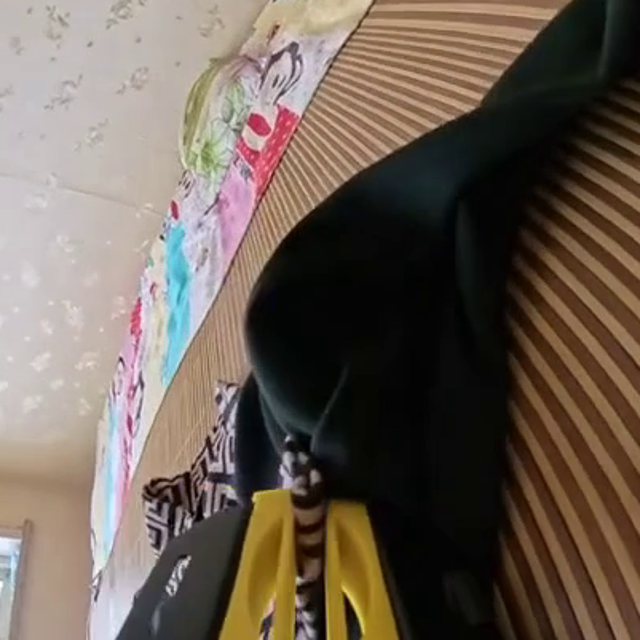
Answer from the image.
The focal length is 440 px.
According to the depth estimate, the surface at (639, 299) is 4.3 in from the camera.
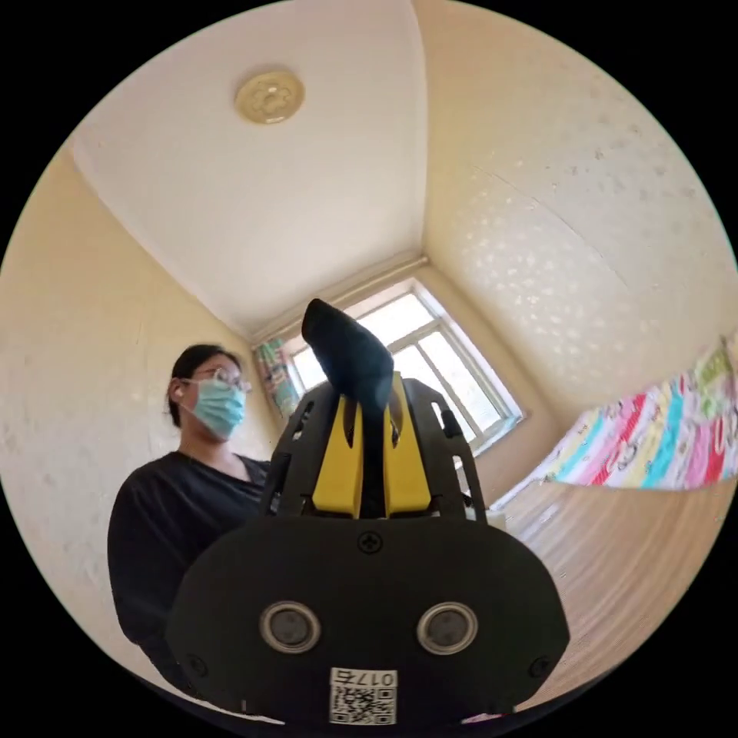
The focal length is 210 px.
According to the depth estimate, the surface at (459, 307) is 79.1 in from the camera.
